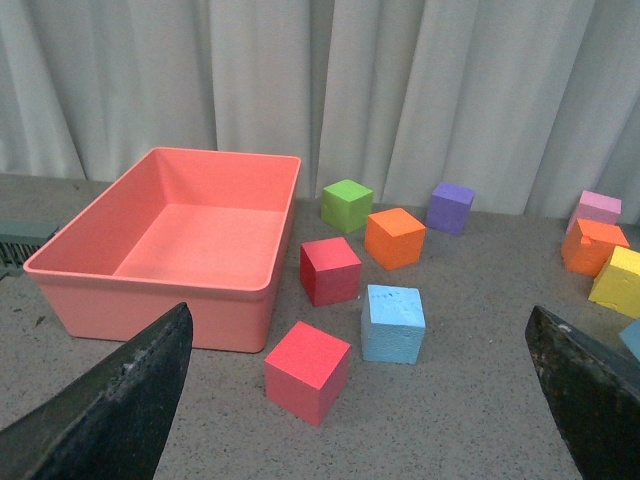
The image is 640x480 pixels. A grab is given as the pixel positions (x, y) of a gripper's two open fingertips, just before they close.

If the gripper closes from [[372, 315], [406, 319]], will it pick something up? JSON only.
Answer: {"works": false, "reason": "too_narrow"}

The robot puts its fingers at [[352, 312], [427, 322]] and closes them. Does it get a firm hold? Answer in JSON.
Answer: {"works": true}

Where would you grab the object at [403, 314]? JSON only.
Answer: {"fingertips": [[352, 320], [428, 330]]}

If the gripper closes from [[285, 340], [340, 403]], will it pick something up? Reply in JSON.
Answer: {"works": false, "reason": "blocked"}

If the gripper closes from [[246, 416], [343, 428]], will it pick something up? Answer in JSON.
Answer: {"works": false, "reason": "slips"}

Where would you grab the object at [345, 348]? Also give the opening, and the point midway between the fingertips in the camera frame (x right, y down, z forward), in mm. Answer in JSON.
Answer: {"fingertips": [[261, 390], [351, 363]], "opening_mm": 90, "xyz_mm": [-11, 121, 371]}

